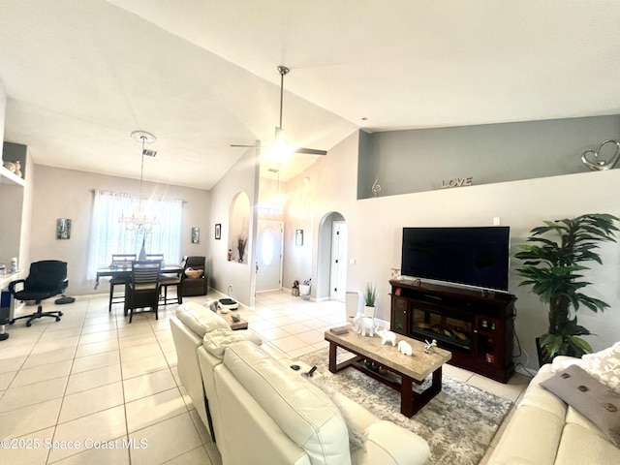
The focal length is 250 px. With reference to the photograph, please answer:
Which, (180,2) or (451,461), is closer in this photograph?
(451,461)

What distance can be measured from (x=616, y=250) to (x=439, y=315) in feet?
6.03

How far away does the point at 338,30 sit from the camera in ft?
7.32

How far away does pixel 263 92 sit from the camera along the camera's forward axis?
368cm

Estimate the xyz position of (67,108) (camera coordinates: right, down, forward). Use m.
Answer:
(-3.53, -1.80, 3.57)

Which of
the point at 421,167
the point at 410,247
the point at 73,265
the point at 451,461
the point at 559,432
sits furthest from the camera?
the point at 73,265

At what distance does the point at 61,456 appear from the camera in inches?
65.8

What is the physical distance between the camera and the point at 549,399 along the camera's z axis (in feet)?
5.33

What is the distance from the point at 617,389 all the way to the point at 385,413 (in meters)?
1.53

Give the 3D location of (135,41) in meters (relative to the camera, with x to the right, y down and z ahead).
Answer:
(-1.88, -2.06, 2.64)

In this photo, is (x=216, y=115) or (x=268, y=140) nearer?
(x=216, y=115)

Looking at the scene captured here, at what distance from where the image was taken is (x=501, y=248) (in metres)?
2.88

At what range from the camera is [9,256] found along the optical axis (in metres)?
4.18

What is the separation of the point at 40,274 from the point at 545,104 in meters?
8.02

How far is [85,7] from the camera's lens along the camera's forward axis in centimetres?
227

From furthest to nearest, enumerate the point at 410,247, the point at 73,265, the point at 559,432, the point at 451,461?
the point at 73,265
the point at 410,247
the point at 451,461
the point at 559,432

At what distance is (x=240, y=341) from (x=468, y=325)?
9.39ft

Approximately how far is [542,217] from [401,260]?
179cm

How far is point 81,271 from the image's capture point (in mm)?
5535

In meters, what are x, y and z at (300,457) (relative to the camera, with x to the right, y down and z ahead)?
(-0.03, 0.75, 0.82)

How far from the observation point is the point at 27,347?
3160 mm

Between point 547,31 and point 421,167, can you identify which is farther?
point 421,167

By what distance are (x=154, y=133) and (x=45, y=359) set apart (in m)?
3.58
